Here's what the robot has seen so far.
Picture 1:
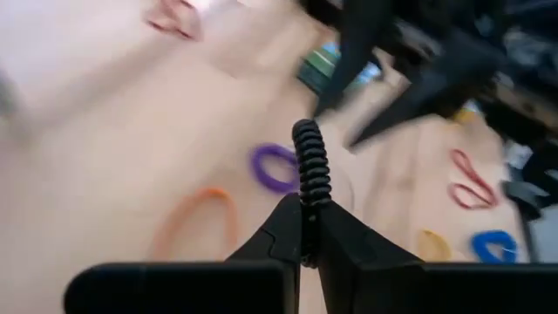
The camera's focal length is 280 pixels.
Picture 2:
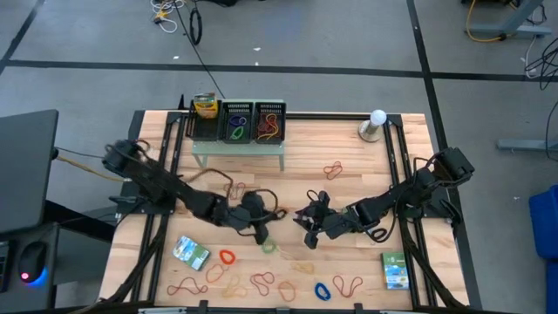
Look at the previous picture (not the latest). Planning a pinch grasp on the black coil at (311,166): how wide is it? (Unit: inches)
0.4
